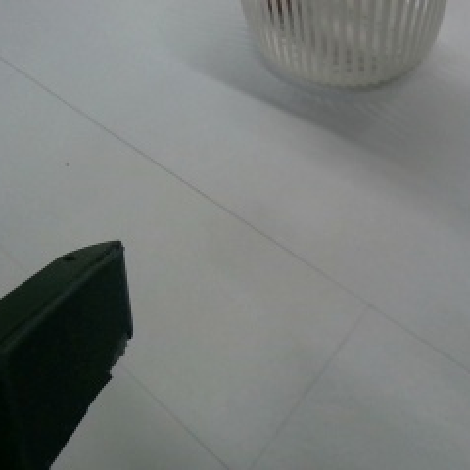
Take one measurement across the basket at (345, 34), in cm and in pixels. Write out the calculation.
Actual span ≈ 10.8 cm
Edges: (255, 44), (431, 44)
Span in pixels = 431 − 255 = 176 px
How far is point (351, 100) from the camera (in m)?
0.259
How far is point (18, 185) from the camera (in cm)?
25.8
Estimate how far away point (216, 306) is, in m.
0.208
